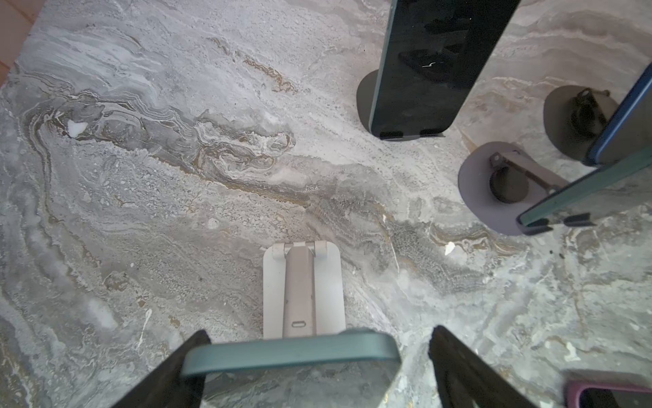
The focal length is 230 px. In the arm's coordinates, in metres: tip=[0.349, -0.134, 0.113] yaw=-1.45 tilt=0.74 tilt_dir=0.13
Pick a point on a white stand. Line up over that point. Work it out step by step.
White stand: pixel (302, 267)
Spot straight below the gripper: (317, 343)
Error right in the image ≈ -0.011 m
Error up in the image ≈ 0.032 m
Image right, in the arm's axes = (cos(yaw), sin(yaw)) = (cos(-1.45), sin(-1.45)) = (0.121, -0.993)
Image up, in the arm's axes = (-sin(yaw), cos(yaw)) = (0.993, 0.121)
Move = error right · image right + error up · image up = -0.011 · (0.121, -0.993) + 0.032 · (0.993, 0.121) = (0.030, 0.015) m
New position = tip + move = (0.349, -0.134) + (0.030, 0.015) = (0.379, -0.119) m
Distance to move = √(0.030² + 0.015²) = 0.034 m
Lined up before moving (within 0.02 m)? 0.034 ≥ 0.02, so no
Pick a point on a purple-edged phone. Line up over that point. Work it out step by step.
Purple-edged phone: pixel (585, 394)
Spot straight below the gripper: (317, 343)
Error right in the image ≈ 0.203 m
Error up in the image ≈ -0.055 m
Image right, in the arm's axes = (cos(yaw), sin(yaw)) = (cos(-1.45), sin(-1.45)) = (0.121, -0.993)
Image up, in the arm's axes = (-sin(yaw), cos(yaw)) = (0.993, 0.121)
Move = error right · image right + error up · image up = 0.203 · (0.121, -0.993) + (-0.055) · (0.993, 0.121) = (-0.030, -0.208) m
New position = tip + move = (0.349, -0.134) + (-0.030, -0.208) = (0.319, -0.342) m
Distance to move = √((-0.030)² + (-0.208)²) = 0.210 m
Lined up before moving (within 0.02 m)? 0.210 ≥ 0.02, so no
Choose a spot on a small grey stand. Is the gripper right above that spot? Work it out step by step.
Small grey stand: pixel (503, 183)
Spot straight below the gripper: (317, 343)
Error right in the image ≈ 0.174 m
Error up in the image ≈ 0.104 m
Image right, in the arm's axes = (cos(yaw), sin(yaw)) = (cos(-1.45), sin(-1.45)) = (0.121, -0.993)
Image up, in the arm's axes = (-sin(yaw), cos(yaw)) = (0.993, 0.121)
Move = error right · image right + error up · image up = 0.174 · (0.121, -0.993) + 0.104 · (0.993, 0.121) = (0.124, -0.160) m
New position = tip + move = (0.349, -0.134) + (0.124, -0.160) = (0.473, -0.294) m
Distance to move = √(0.124² + (-0.160)²) = 0.202 m
Lined up (within 0.02 m)? 0.202 ≥ 0.02, so no
